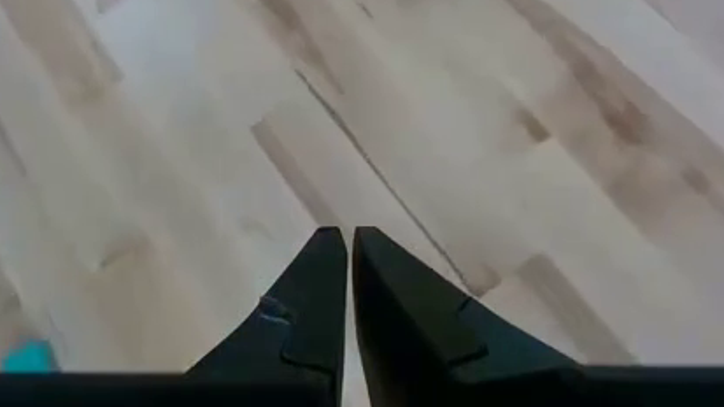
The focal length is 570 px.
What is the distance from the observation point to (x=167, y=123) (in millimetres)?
341

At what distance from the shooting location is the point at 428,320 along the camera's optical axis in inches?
2.83

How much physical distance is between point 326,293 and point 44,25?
37.4 centimetres

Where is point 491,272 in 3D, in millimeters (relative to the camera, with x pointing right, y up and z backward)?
(68, -36, -315)

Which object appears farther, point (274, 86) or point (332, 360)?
point (274, 86)

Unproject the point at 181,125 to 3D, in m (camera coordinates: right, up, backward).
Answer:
(-0.111, 0.048, -0.340)

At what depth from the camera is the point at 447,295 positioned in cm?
7.9

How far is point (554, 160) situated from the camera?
31.8cm

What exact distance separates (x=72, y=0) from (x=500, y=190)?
301mm

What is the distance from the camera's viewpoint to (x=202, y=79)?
34.2cm

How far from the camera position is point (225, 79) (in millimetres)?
341

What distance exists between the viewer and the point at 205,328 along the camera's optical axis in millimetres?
325

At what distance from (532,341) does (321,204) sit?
0.26m

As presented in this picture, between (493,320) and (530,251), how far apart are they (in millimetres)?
252

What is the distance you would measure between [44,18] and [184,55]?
109mm

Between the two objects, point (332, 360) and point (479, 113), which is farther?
point (479, 113)

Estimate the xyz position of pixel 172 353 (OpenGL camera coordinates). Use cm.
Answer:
(-10.9, -8.6, -32.5)

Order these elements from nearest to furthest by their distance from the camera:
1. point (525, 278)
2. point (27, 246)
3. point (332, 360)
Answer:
1. point (332, 360)
2. point (525, 278)
3. point (27, 246)

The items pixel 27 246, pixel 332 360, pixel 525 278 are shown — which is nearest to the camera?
pixel 332 360

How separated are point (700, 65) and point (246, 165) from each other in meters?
0.25

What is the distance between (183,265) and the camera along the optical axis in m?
0.33

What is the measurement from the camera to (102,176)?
341 millimetres
